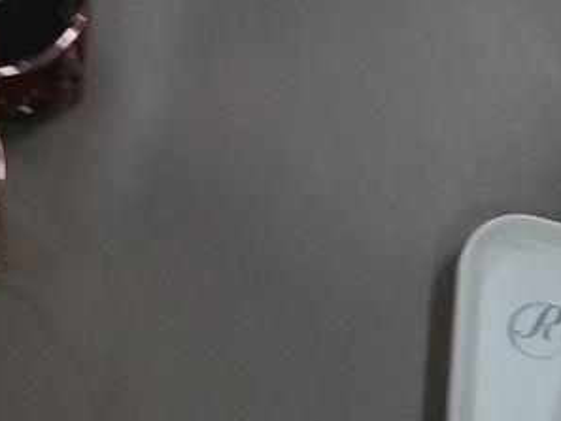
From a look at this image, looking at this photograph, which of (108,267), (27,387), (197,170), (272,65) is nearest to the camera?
(27,387)

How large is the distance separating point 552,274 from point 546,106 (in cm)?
9.2

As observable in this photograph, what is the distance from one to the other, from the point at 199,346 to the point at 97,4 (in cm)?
17.0

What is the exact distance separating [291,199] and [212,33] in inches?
3.59

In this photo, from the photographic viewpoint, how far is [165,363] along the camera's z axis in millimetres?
351

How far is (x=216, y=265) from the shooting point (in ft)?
1.227

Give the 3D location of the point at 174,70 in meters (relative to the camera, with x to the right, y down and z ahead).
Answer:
(-0.049, -0.064, 0.409)

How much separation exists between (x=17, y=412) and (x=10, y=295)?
0.157 ft

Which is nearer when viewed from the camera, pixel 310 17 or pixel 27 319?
pixel 27 319

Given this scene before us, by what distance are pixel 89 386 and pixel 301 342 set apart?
3.55 inches

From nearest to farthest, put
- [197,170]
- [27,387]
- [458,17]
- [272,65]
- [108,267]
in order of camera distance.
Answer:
[27,387] < [108,267] < [197,170] < [272,65] < [458,17]

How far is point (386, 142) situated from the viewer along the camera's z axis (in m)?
0.422

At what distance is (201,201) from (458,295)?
119mm

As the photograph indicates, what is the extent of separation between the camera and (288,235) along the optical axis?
1.276ft

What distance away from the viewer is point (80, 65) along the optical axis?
0.373m

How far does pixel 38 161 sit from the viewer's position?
37.3 centimetres

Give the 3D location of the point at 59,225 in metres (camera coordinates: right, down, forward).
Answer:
(-0.093, 0.006, 0.363)

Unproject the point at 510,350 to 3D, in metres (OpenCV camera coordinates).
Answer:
(0.101, 0.062, 0.390)

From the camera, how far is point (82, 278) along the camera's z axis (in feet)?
1.170

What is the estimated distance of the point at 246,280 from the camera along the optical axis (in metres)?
0.375

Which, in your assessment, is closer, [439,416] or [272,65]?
[439,416]

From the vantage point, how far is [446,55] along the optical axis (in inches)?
17.81

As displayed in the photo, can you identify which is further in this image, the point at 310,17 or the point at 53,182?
the point at 310,17
